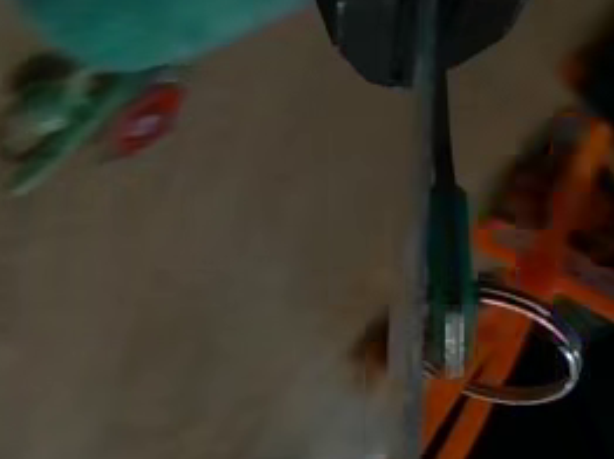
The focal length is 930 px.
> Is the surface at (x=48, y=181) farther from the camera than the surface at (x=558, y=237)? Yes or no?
No
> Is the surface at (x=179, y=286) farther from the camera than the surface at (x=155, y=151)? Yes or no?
Yes
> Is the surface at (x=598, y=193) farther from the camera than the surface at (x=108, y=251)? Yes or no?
Yes
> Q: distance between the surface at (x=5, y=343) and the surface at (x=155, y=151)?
~10.4 cm
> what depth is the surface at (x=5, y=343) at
~33.7 cm
